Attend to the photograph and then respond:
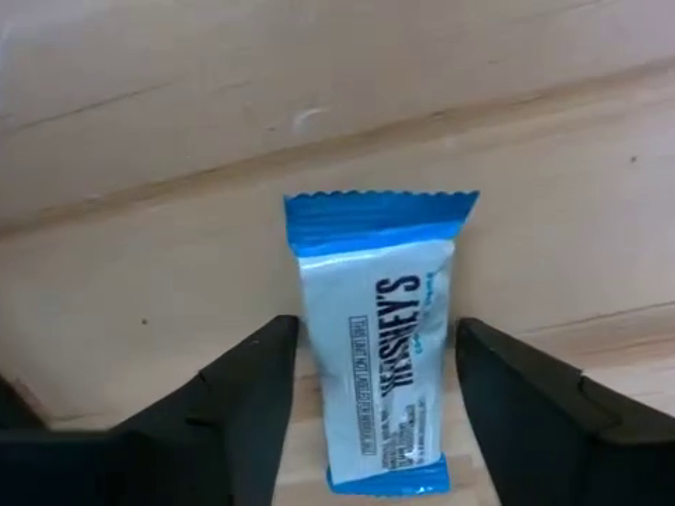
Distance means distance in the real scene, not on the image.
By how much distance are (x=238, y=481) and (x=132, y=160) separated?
6.1cm

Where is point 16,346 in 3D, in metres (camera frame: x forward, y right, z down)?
(0.112, -0.080, 0.023)

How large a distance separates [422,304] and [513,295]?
2.8 cm

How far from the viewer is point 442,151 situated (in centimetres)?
8.7

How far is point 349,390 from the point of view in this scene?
0.327 ft

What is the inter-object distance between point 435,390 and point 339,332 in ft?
0.094

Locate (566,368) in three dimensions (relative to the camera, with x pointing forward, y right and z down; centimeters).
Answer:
(7.7, 3.9, 2.0)

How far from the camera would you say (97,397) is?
121 mm

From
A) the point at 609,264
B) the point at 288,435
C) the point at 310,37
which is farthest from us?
the point at 288,435

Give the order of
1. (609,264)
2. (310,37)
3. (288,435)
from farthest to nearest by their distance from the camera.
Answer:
1. (288,435)
2. (609,264)
3. (310,37)

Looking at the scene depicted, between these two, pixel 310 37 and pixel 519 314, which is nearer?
pixel 310 37

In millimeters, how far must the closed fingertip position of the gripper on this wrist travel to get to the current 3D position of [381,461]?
32

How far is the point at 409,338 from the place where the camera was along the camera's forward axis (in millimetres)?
95

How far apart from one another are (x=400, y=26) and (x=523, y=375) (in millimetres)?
62

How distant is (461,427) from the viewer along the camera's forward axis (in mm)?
128

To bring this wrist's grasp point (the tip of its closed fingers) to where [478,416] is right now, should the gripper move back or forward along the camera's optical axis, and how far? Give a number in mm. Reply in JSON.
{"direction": "back", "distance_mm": 18}

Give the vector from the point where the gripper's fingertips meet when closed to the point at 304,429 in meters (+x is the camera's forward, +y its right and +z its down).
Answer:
(0.020, -0.019, 0.030)

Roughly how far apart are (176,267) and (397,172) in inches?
2.05

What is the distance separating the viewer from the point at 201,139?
86 mm

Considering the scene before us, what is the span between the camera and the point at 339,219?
0.083 meters

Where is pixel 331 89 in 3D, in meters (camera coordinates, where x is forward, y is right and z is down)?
(0.081, -0.001, -0.029)

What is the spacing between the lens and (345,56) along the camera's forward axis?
0.078m

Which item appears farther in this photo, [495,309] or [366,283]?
[495,309]

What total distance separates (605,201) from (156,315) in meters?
0.102

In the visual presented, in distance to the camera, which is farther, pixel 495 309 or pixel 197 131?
pixel 495 309

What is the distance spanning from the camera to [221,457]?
0.056m

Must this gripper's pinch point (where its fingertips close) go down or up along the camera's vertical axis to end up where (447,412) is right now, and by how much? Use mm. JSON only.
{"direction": "down", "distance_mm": 22}
